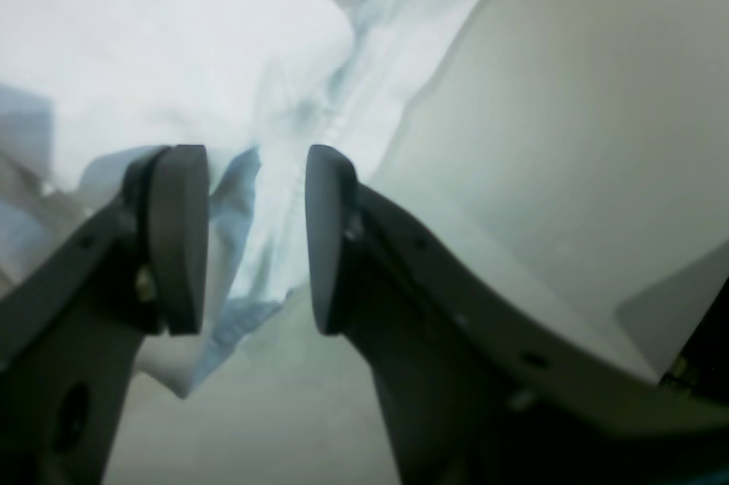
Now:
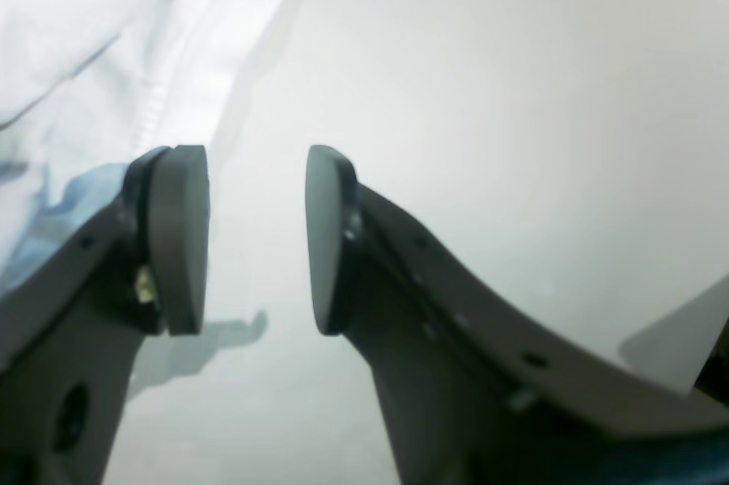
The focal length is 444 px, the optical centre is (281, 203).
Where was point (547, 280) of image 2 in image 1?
[548, 245]
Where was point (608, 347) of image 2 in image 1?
[604, 310]
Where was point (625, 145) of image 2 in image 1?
[645, 102]
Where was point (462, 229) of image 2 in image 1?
[466, 189]
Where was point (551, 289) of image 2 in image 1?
[551, 255]
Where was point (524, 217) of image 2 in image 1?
[533, 178]
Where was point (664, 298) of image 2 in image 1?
[659, 266]
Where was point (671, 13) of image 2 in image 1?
out of view
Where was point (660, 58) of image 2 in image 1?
[696, 5]
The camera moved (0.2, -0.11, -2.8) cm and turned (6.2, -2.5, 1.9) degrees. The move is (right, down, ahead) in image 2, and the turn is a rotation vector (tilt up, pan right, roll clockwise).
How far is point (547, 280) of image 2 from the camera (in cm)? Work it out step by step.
In image 1: (548, 245)
Lens distortion: small
Without the rotation = (548, 245) rotated by (-6.2, 2.5, -1.9) degrees = (582, 286)
Disparity in x = 582 - 547 = 35 px
Pixels from centre = 582 - 281 = 301 px
Depth = (focal length · move right - pixels from centre · move ahead) / disparity = (444 · 0.2 - 301 · (-2.8)) / 35 = (88.8 - (-842.8)) / 35 = 931.6 / 35 = 26.6 cm
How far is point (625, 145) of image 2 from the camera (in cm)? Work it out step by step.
In image 1: (645, 102)
Lens distortion: small
Without the rotation = (645, 102) rotated by (-6.2, 2.5, -1.9) degrees = (668, 136)
Disparity in x = 668 - 625 = 43 px
Pixels from centre = 668 - 281 = 387 px
Depth = (focal length · move right - pixels from centre · move ahead) / disparity = (444 · 0.2 - 387 · (-2.8)) / 43 = (88.8 - (-1083.6)) / 43 = 1172.4 / 43 = 27.3 cm
